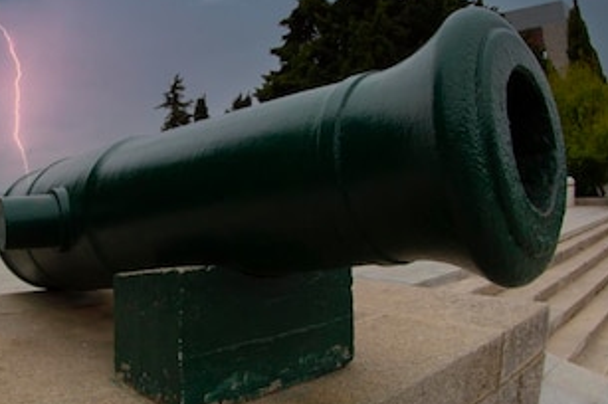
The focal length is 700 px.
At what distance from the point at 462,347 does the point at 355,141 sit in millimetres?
1268

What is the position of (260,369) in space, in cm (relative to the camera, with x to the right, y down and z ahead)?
(-12, 45, 189)

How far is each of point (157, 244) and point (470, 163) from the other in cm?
98

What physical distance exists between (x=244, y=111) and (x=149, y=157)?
0.37 m

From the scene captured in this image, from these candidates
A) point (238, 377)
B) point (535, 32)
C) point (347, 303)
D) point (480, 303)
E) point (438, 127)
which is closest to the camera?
point (438, 127)

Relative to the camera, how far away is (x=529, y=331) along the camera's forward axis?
2946mm

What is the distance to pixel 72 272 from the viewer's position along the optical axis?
8.31 ft

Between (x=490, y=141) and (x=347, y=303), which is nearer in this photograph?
(x=490, y=141)

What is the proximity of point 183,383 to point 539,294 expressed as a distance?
18.4 ft

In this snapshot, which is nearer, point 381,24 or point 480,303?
point 480,303

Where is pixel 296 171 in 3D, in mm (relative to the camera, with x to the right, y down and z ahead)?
(-20, -65, 1519)

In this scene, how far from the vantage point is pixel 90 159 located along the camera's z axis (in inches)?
94.1

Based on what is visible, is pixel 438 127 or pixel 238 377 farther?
pixel 238 377

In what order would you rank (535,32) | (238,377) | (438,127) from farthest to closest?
(535,32)
(238,377)
(438,127)

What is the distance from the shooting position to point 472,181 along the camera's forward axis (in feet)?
4.11

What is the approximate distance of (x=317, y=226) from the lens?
60.4 inches

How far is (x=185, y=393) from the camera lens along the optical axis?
5.53 feet

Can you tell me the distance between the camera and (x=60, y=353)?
7.45 ft

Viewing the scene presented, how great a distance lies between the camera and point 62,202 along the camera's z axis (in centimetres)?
233

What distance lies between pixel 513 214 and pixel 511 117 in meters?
0.36

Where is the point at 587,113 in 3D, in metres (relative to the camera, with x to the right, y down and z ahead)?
(9.44, -3.01, 26.08)

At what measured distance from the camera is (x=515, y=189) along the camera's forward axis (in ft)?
4.35

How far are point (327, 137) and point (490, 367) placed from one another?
1.41 m
